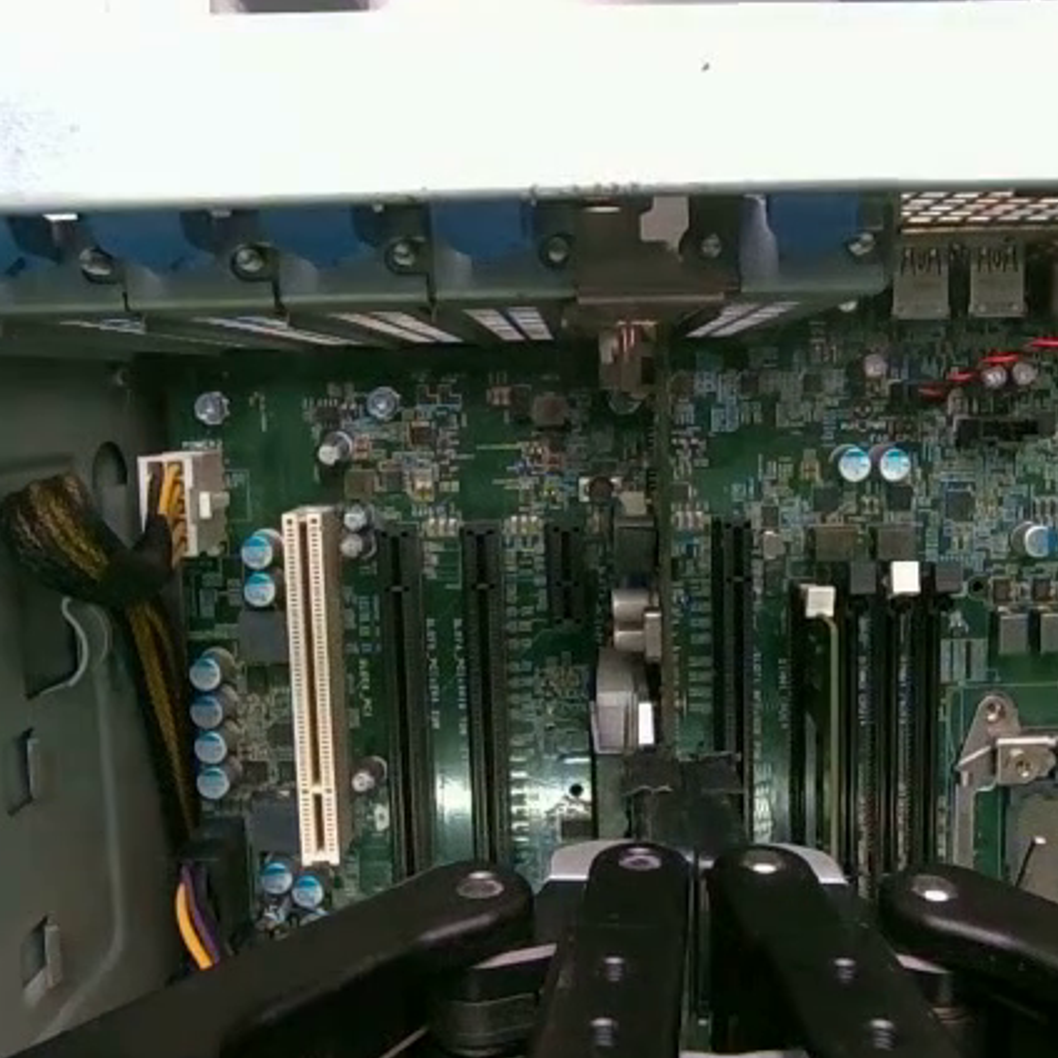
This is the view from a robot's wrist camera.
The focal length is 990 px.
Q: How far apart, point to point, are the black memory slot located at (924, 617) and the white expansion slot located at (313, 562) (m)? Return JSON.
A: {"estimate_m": 0.148}
